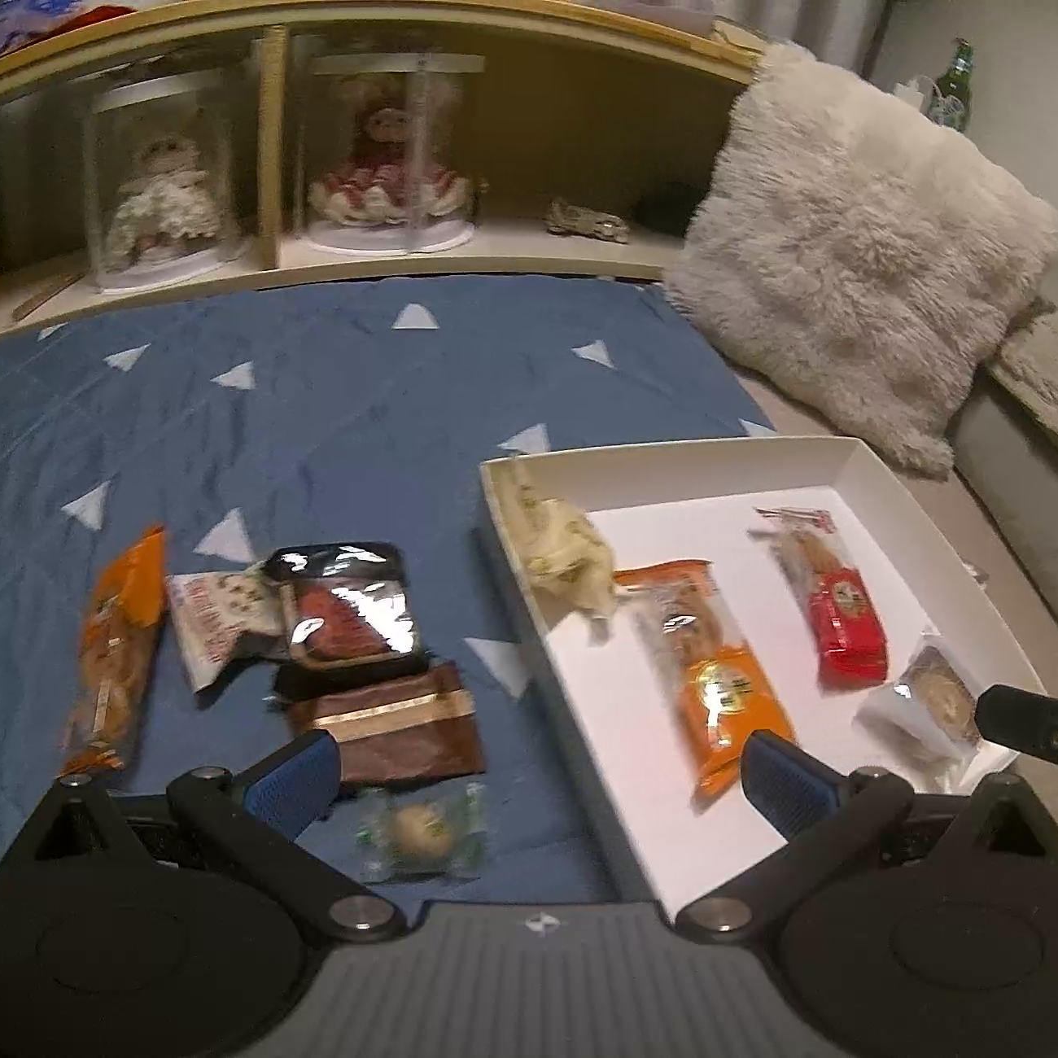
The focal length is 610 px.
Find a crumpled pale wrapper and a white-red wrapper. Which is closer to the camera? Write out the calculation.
Crumpled pale wrapper: at (567, 553), depth: about 30.2 cm
White-red wrapper: at (215, 618), depth: about 26.5 cm
Depths: 26.5 < 30.2
Closer: white-red wrapper
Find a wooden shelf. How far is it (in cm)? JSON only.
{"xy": [379, 264], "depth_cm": 51.2}
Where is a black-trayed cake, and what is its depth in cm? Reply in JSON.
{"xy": [347, 611], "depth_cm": 28.4}
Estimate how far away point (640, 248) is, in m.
0.653
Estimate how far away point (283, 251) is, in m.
0.508
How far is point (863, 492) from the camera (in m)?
0.439
